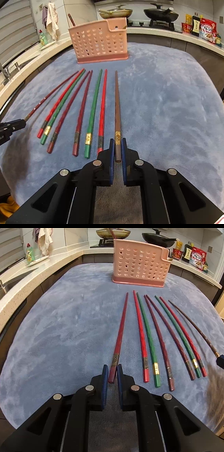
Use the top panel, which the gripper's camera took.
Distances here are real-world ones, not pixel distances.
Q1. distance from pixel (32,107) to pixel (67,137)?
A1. about 0.170 m

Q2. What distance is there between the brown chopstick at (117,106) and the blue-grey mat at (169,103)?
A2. about 0.101 m

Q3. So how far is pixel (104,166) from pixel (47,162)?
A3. about 0.135 m

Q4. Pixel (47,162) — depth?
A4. about 0.142 m

